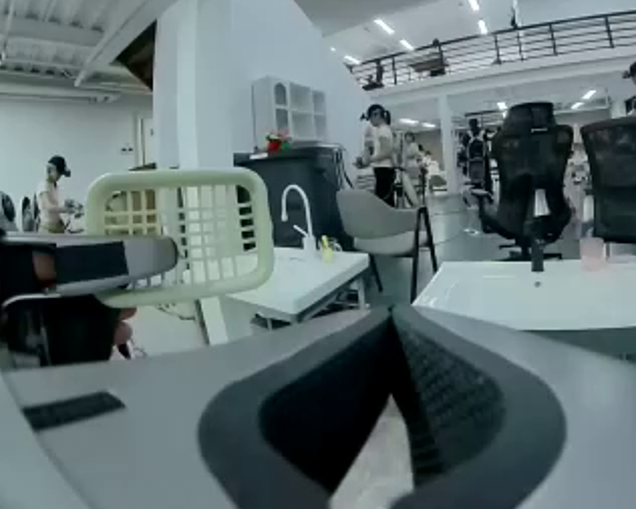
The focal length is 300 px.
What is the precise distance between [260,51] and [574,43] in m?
5.938

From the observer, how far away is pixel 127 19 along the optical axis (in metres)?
2.015

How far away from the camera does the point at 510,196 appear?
1538mm

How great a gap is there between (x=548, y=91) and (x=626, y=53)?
1.840 metres

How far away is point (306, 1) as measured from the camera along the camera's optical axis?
5.574m

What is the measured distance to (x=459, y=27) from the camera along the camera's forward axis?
5073mm

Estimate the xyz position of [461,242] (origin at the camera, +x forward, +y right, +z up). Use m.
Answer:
(2.928, 1.459, 0.069)

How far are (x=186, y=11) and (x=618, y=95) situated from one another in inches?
290.21

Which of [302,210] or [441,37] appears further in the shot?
[441,37]

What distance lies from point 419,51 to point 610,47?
14.065 ft

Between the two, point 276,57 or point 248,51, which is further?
point 276,57

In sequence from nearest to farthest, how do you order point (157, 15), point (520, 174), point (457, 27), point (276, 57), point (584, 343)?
1. point (584, 343)
2. point (520, 174)
3. point (157, 15)
4. point (276, 57)
5. point (457, 27)

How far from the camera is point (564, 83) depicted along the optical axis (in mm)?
4067

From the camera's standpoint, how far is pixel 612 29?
3001mm

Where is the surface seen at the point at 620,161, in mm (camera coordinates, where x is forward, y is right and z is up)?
(870, 1304, 313)

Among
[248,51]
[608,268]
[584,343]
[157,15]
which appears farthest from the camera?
[248,51]

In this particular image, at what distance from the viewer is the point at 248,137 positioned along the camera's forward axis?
116.19 inches

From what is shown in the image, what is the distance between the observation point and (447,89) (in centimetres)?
535.6

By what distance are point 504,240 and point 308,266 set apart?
223.4 centimetres

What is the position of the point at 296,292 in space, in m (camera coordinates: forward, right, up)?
(1.106, -0.074, -0.133)

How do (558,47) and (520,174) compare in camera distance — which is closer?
(520,174)

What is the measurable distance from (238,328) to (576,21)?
24.526ft

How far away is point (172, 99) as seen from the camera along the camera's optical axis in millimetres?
2425
